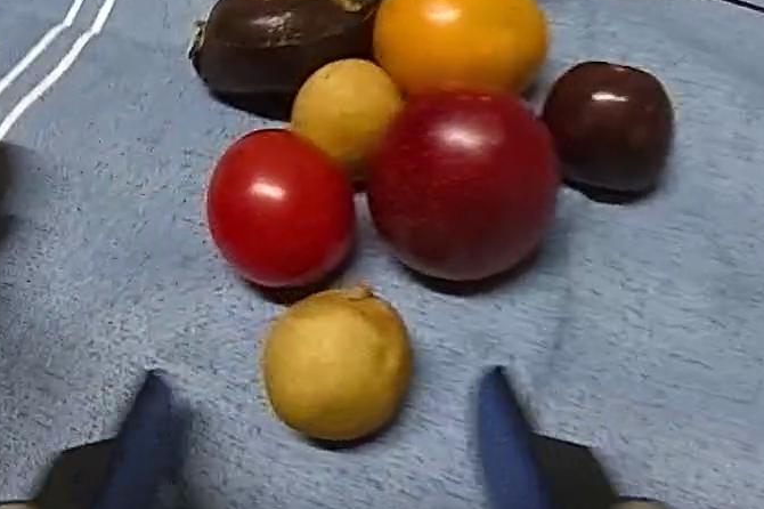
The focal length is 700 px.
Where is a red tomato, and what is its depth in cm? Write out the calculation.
Location: (282, 207)
Endpoints: (280, 129), (280, 287)
Size in the image = 287 - 129 = 158 px
Real size ~ 3.1 cm
Depth = focal length * real size / size in the image = 700 * 3.1 / 158 = 13.7 cm
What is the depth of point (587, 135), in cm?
14.3
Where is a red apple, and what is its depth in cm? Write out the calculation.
Location: (465, 166)
Endpoints: (367, 186), (558, 186)
Size in the image = 558 - 367 = 191 px
Real size ~ 3.6 cm
Depth = focal length * real size / size in the image = 700 * 3.6 / 191 = 13.2 cm
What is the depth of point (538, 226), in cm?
12.8
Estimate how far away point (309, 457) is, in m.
0.123
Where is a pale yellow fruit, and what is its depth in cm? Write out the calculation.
Location: (339, 350)
Endpoints: (328, 290), (345, 442)
Size in the image = sqrt((345 - 328)**2 + (442 - 290)**2) = 153 px
Real size ~ 2.7 cm
Depth = focal length * real size / size in the image = 700 * 2.7 / 153 = 12.4 cm
